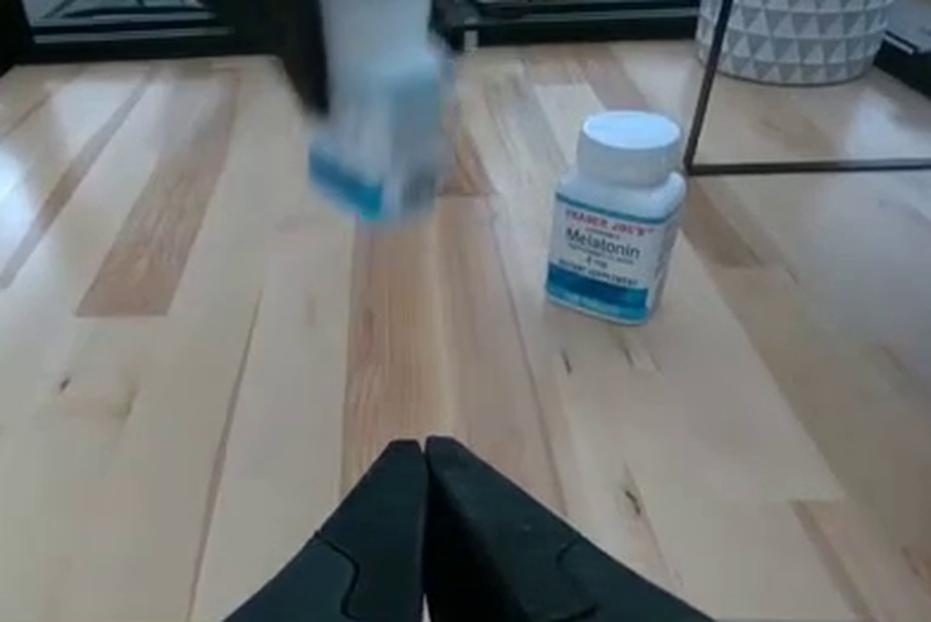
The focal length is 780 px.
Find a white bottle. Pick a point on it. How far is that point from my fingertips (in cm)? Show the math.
Where the fingertips would meet: at (435, 478), depth ≈ 10.9 cm
White bottle: at (620, 220), depth ≈ 32.0 cm
Forward = object depth − fingertip depth = 32.0 − 10.9 = 21.1 cm
Right of the fingertips ≈ 9.7 cm
Down from the fingertips ≈ -7.1 cm
Distance = √(forward² + right² + down²) = √(21.1² + 9.7² + (-7.1)²) = 24.3 cm
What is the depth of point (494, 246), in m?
0.409
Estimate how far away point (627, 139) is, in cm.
30.9
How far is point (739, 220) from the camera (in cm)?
41.9
